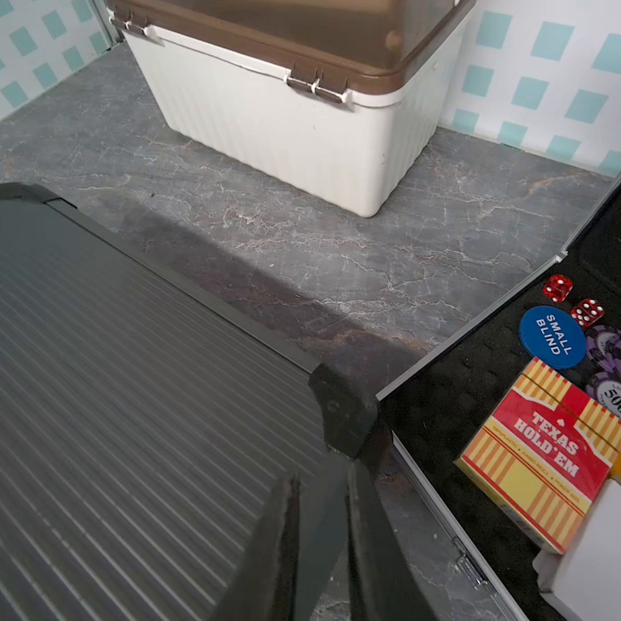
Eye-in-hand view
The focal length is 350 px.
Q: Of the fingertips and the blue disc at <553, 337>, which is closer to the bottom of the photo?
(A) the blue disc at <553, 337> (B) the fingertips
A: (B)
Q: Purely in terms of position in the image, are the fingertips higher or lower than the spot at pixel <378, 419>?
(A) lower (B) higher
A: (A)
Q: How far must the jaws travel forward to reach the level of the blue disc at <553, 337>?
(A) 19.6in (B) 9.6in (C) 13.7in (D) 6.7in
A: (D)
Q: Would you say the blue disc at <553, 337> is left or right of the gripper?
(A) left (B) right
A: (B)
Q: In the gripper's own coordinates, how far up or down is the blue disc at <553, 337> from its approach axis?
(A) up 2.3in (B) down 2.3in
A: (B)
